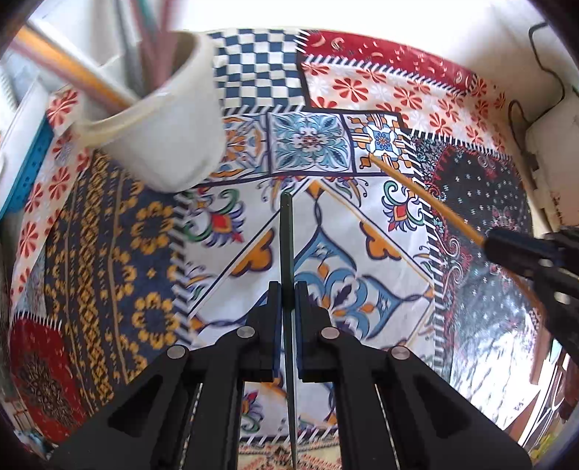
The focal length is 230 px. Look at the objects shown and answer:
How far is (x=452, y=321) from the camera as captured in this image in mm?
154

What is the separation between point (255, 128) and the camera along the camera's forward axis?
173 mm

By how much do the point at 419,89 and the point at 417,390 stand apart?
31.1 cm

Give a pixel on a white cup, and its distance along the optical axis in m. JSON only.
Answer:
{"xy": [160, 124], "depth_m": 0.086}

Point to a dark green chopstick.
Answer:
(286,238)

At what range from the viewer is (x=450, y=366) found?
145mm

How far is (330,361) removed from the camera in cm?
6.9

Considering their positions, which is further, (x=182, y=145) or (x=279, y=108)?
(x=279, y=108)

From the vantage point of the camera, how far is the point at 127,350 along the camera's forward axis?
0.13 m

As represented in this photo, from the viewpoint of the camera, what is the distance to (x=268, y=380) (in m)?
0.07

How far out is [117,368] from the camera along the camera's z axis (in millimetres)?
123

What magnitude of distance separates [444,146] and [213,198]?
0.790 feet

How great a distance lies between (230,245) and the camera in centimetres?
15.3

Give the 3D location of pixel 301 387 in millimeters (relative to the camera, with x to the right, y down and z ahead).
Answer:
(8, 111, 136)

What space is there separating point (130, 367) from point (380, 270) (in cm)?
21.5

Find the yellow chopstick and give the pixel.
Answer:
[445,211]

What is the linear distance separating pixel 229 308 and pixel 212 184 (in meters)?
0.09

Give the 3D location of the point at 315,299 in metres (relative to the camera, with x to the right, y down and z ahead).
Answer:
(0.018, 0.045, 0.151)

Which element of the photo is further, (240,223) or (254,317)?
(240,223)

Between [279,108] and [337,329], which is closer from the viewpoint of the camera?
[337,329]
